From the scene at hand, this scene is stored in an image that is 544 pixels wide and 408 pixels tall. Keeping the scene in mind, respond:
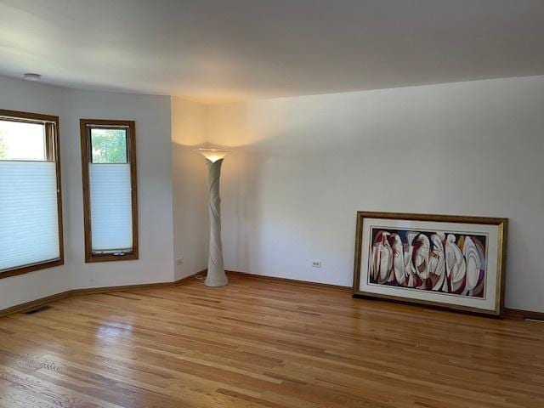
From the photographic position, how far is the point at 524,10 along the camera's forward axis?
228 cm

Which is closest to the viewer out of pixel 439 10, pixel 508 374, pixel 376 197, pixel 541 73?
pixel 439 10

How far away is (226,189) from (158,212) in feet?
3.45

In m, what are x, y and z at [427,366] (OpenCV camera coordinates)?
(1.20, 1.25, 3.07)

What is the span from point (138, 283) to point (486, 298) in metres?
4.03

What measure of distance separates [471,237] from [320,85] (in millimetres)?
2300

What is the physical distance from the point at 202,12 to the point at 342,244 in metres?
3.38

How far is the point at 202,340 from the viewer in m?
3.55

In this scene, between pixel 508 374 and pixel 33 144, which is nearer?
pixel 508 374

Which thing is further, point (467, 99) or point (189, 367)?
point (467, 99)

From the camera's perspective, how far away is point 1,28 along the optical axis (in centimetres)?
255

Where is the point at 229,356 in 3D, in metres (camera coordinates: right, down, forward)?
(-0.34, 1.24, 3.24)

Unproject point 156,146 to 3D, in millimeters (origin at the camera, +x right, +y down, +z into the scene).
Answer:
(-1433, -714, 4969)

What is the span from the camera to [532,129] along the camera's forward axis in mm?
4012

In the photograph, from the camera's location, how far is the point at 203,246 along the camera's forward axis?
18.9 ft

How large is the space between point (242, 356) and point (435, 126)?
3140 mm

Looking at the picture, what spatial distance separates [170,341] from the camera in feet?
11.6

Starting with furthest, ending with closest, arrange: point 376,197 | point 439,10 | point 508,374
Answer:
point 376,197 → point 508,374 → point 439,10

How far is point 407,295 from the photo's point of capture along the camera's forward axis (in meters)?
4.51

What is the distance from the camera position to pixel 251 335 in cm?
366

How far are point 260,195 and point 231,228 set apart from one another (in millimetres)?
683

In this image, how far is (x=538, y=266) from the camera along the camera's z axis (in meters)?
4.06

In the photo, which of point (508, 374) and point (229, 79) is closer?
point (508, 374)
